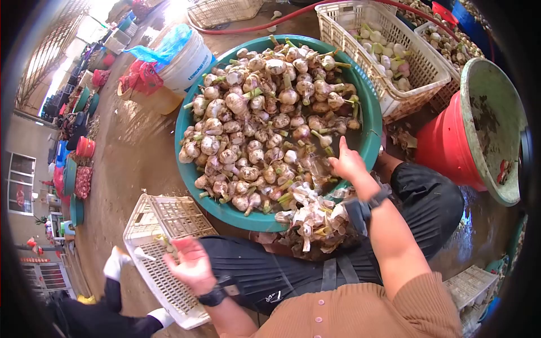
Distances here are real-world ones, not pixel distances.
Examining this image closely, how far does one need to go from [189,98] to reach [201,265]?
2.072 feet

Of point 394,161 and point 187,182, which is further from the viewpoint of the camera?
point 187,182

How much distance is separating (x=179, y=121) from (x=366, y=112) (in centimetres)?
70.3

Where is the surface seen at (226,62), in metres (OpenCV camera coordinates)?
(-0.190, -0.496, 0.664)

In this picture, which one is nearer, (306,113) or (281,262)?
(281,262)

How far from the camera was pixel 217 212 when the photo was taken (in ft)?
1.726

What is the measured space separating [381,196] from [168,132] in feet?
3.875

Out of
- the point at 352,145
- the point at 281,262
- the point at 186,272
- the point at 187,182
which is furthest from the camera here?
the point at 187,182

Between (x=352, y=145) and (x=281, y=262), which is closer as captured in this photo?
(x=281, y=262)

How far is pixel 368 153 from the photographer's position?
0.432 meters

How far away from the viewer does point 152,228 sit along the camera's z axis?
745 mm

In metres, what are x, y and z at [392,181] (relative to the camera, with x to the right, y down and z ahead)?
(0.387, 0.034, 0.437)

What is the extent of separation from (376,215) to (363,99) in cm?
39.8

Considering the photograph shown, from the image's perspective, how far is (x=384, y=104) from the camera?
1.508ft

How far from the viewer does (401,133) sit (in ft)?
1.927

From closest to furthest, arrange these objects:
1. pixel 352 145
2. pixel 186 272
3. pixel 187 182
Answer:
pixel 186 272, pixel 352 145, pixel 187 182

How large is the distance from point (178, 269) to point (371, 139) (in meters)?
0.590

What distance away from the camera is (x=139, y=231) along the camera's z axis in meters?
0.660

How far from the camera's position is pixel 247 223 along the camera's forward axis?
49.6 centimetres

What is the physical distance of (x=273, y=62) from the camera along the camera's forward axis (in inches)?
17.75

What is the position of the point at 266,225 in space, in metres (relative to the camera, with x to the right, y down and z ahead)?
(-0.005, 0.157, 0.484)

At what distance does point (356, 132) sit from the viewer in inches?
19.83

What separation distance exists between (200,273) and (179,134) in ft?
1.786
